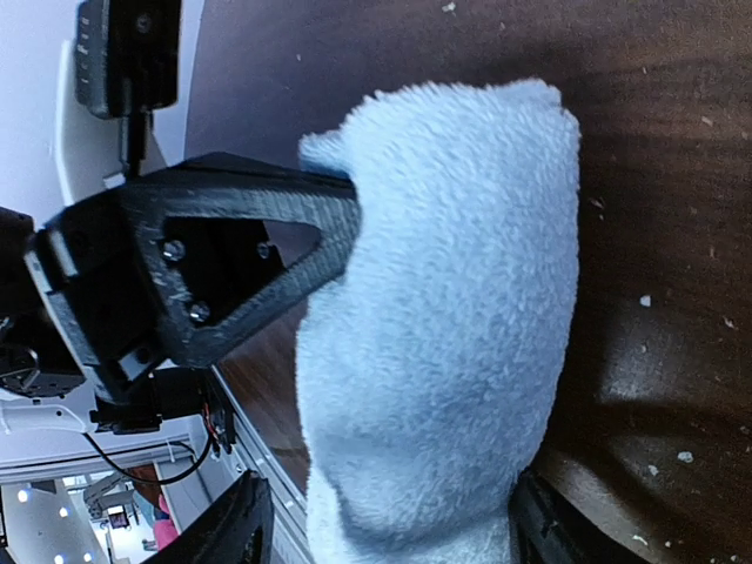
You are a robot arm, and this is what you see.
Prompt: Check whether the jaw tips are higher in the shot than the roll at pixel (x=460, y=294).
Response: no

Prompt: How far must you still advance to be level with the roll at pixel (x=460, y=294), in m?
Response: 0.006m

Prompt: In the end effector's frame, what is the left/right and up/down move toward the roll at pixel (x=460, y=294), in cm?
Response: right by 1.3cm / up by 5.4cm

